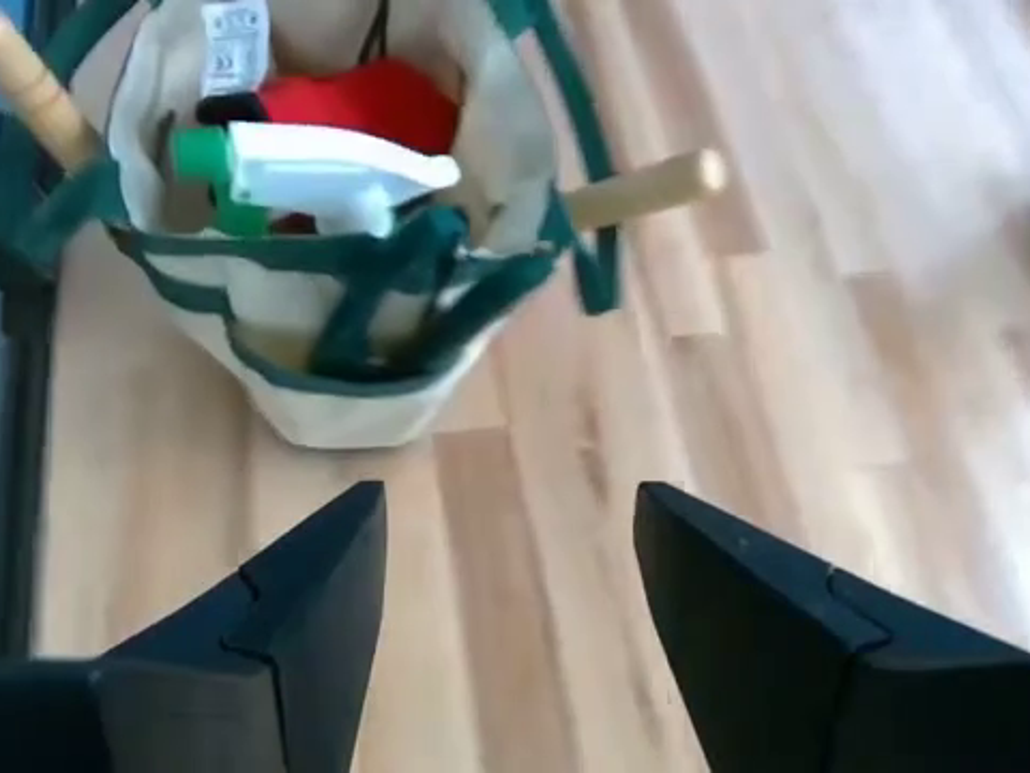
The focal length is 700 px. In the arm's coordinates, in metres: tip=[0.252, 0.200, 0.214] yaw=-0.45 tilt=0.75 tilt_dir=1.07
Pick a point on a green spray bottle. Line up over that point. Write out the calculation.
Green spray bottle: pixel (320, 177)
Where the gripper would land: (456, 617)
Error right in the image ≈ -0.049 m
Error up in the image ≈ 0.118 m
Image right, in the arm's axes = (cos(yaw), sin(yaw)) = (cos(-0.45), sin(-0.45)) = (0.900, -0.435)
Image up, in the arm's axes = (-sin(yaw), cos(yaw)) = (0.435, 0.900)
Move = error right × image right + error up × image up = -0.049 × (0.900, -0.435) + 0.118 × (0.435, 0.900) = (0.007, 0.128) m
New position = tip + move = (0.252, 0.200) + (0.007, 0.128) = (0.259, 0.328) m
Distance to move = √(0.007² + 0.128²) = 0.128 m
Already lined up (within 0.02 m)? 0.128 ≥ 0.02, so no
